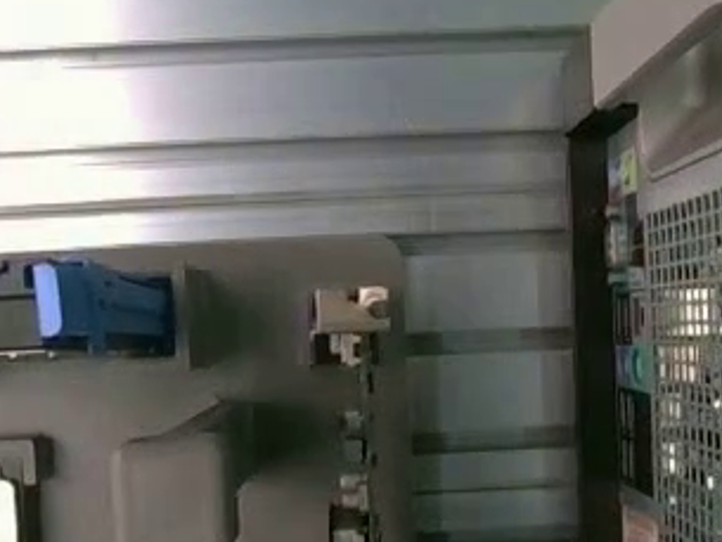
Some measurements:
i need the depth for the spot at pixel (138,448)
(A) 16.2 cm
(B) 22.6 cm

B

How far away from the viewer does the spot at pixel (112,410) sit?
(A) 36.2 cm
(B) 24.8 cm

A

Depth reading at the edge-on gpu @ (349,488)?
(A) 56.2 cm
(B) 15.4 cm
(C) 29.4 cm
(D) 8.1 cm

C

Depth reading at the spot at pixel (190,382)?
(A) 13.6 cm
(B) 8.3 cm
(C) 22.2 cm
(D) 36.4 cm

D

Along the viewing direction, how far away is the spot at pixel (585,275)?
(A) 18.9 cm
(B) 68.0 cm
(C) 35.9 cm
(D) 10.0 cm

C

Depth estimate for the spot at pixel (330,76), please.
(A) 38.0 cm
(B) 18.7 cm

A

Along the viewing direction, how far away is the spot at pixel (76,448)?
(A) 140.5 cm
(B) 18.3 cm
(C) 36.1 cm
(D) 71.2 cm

C

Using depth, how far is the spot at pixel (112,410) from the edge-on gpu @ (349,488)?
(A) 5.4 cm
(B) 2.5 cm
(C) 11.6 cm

C

